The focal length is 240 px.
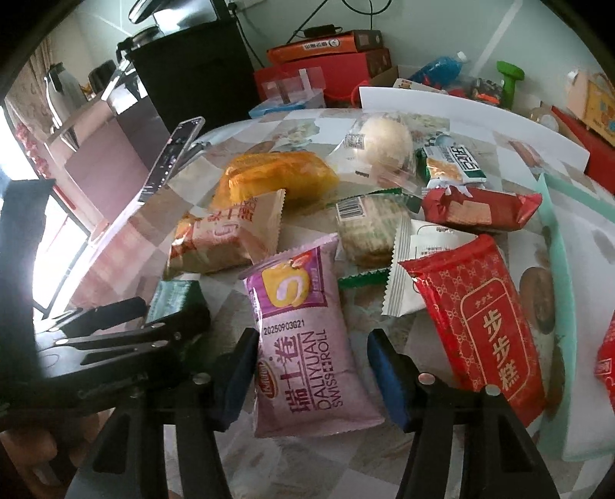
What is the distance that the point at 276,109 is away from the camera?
0.390 metres

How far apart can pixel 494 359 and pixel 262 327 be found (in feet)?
0.359

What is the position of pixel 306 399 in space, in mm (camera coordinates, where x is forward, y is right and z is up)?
(83, -2, -50)

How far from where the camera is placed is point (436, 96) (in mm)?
238

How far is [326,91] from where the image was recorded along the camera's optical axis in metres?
0.409

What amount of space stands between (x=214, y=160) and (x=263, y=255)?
0.697 feet

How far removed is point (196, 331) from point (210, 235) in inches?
2.41

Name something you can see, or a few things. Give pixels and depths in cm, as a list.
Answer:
- pink swiss roll pack [304,326]: 9.6 cm

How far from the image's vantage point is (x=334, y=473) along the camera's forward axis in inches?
3.46

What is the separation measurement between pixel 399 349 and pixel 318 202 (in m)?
0.130

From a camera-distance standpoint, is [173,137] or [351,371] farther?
[173,137]

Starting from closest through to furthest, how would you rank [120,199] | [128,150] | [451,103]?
[451,103], [128,150], [120,199]

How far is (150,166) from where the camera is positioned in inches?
22.41

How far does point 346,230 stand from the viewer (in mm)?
147

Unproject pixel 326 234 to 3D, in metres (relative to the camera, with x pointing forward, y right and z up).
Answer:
(0.173, 0.011, 0.027)

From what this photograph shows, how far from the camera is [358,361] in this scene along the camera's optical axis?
4.75 inches

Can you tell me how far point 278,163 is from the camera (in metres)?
0.167

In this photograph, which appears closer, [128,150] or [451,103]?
[451,103]
